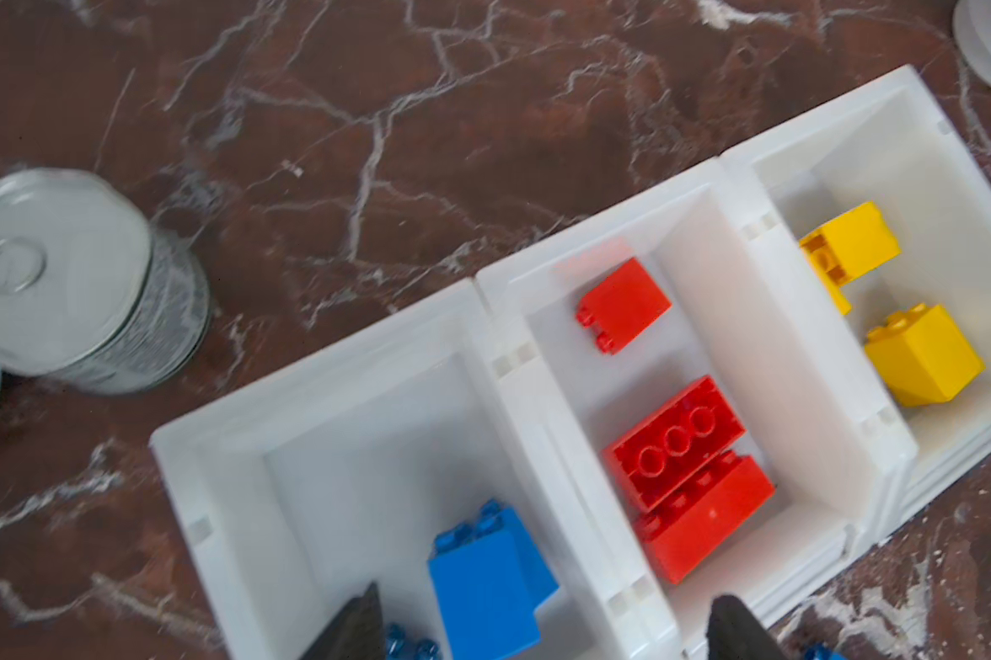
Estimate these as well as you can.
To tow the yellow lego located at x=927, y=362 closer to the centre of the photo, which side of it should the rope be tied to, left or right?
left
If the gripper was sweeping leftward in the camera view to line up with the yellow lego located at x=927, y=362 and stopped now, which describes its error, overshot or stopped short?
overshot
